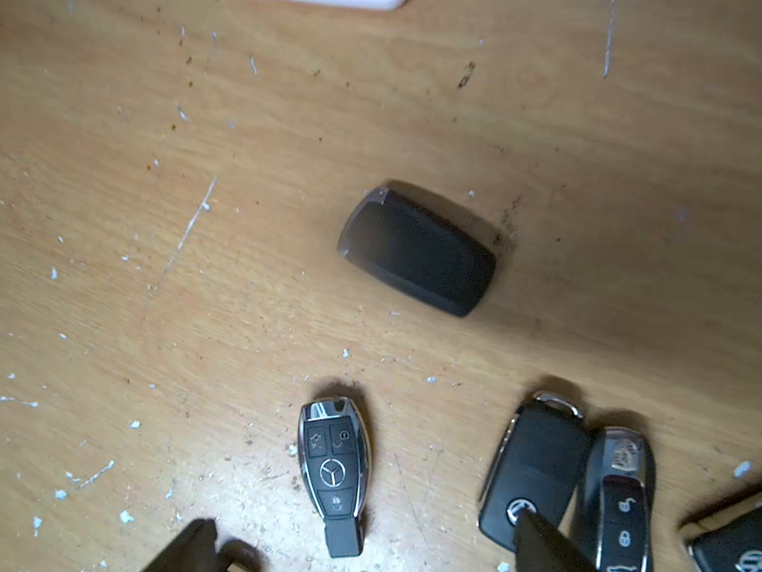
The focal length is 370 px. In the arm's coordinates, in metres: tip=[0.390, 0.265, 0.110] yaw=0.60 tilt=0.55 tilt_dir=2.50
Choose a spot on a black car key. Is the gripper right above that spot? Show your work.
Black car key: at (540, 460)
Going straight down, the gripper lands at: (395, 440)
Error right in the image ≈ 0.065 m
Error up in the image ≈ -0.001 m
Image right, in the arm's axes = (cos(yaw), sin(yaw)) = (cos(0.60), sin(0.60)) = (0.825, 0.565)
Image up, in the arm's axes = (-sin(yaw), cos(yaw)) = (-0.565, 0.825)
Move = error right · image right + error up · image up = 0.065 · (0.825, 0.565) + (-0.001) · (-0.565, 0.825) = (0.054, 0.036) m
Target = tip + move = (0.390, 0.265) + (0.054, 0.036) = (0.444, 0.301) m
Length of the move = √(0.054² + 0.036²) = 0.065 m
Lined up (within 0.02 m)? 0.065 ≥ 0.02, so no
